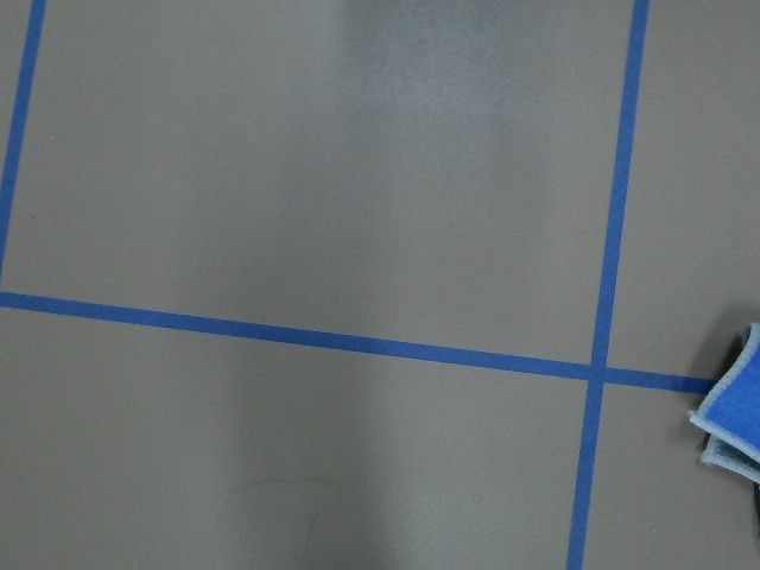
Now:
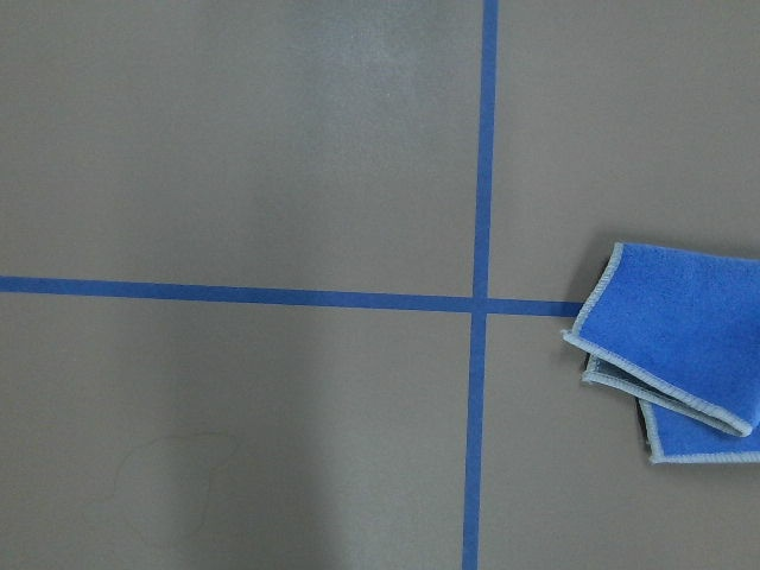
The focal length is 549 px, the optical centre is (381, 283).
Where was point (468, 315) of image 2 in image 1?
[584, 382]
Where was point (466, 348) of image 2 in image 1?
[579, 417]
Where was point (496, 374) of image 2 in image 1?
[610, 446]
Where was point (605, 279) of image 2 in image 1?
[740, 363]
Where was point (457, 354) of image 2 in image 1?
[570, 422]
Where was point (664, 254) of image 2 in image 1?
out of view
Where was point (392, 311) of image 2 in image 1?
[506, 373]
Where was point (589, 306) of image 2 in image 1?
[719, 389]
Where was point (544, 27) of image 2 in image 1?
[688, 89]
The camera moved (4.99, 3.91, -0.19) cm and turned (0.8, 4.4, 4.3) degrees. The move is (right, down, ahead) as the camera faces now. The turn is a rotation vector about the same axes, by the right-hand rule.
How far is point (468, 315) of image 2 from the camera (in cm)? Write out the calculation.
Match in image 1: (584, 382)
Lens distortion: small
Corrected for the turn = (584, 382) rotated by (-0.8, -4.4, -4.3) degrees = (545, 374)
Disparity in x = 545 − 468 = 77 px
Pixels from centre = 545 − 381 = 164 px
Depth = (focal length × move right − pixels from centre × move ahead) / disparity = (549 × 4.99 − 164 × (-0.19)) / 77 = (2739.51 − (-31.16)) / 77 = 2770.67 / 77 = 36.0 cm
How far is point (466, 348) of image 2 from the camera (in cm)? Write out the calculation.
Match in image 1: (579, 417)
Lens distortion: small
Corrected for the turn = (579, 417) rotated by (-0.8, -4.4, -4.3) degrees = (543, 408)
Disparity in x = 543 − 466 = 77 px
Pixels from centre = 543 − 381 = 162 px
Depth = (focal length × move right − pixels from centre × move ahead) / disparity = (549 × 4.99 − 162 × (-0.19)) / 77 = (2739.51 − (-30.78)) / 77 = 2770.29 / 77 = 36.0 cm
